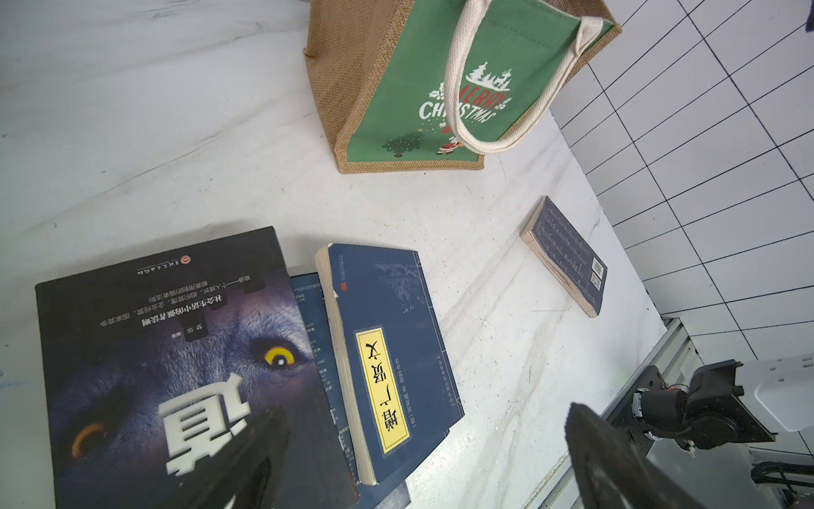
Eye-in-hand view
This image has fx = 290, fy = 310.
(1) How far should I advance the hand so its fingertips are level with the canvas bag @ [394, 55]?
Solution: Along the gripper's pointing direction, the canvas bag @ [394, 55] lies ahead of the fingertips by 8.4 inches.
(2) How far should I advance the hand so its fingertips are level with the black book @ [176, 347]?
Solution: Along the gripper's pointing direction, the black book @ [176, 347] lies ahead of the fingertips by 3.4 inches.
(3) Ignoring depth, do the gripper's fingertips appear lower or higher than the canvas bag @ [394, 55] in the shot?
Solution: The gripper's fingertips are lower in the shot.
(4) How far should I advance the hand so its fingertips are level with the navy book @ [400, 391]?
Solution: Along the gripper's pointing direction, the navy book @ [400, 391] lies ahead of the fingertips by 4.6 inches.
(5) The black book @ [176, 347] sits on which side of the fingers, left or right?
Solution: In this image, the black book @ [176, 347] sits on the gripper's left.
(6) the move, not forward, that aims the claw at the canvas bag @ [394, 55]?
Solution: For the TCP to aim directly at the canvas bag @ [394, 55], the required in-plane correction is 0.9 inches left and 4.7 inches up.
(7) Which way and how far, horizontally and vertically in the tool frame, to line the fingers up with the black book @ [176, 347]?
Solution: The sideways and vertical offset from the gripper's axis to the black book @ [176, 347] is 6.6 inches left and 2.0 inches down.
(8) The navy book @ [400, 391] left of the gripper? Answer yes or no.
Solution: yes
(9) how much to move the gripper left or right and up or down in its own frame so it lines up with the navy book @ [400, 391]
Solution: The sideways and vertical offset from the gripper's axis to the navy book @ [400, 391] is 0.8 inches left and 5.2 inches down.
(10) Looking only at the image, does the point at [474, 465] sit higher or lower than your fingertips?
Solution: The point at [474, 465] is lower in the image.
